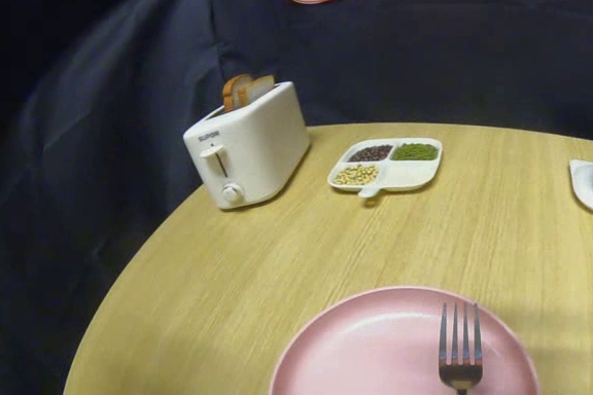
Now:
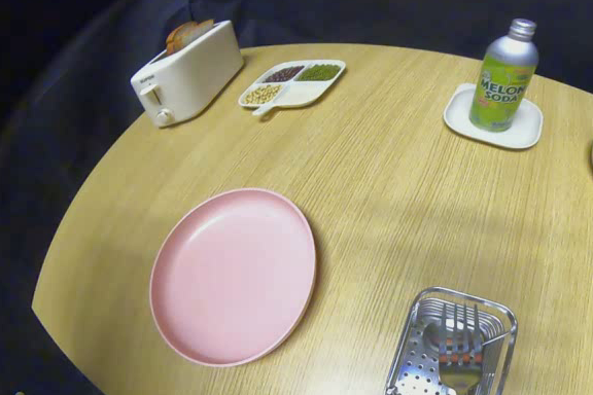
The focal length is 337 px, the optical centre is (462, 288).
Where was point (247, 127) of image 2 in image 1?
[350, 213]
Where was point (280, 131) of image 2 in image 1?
[398, 218]
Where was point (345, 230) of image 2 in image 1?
[534, 330]
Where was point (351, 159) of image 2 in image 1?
[504, 248]
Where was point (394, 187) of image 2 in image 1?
[566, 275]
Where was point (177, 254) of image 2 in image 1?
[305, 366]
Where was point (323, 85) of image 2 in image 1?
[430, 166]
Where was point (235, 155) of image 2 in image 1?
[348, 246]
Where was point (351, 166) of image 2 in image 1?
[508, 255]
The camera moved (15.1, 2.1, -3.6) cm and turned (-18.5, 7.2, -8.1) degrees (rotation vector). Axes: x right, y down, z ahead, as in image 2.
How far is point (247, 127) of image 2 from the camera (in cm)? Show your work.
Same point in image 1: (350, 213)
Lens distortion: too large to triangulate
Estimated depth ≈ 36.2 cm
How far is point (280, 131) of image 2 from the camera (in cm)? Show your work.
Same point in image 1: (398, 218)
Lens distortion: too large to triangulate
Estimated depth ≈ 36.7 cm
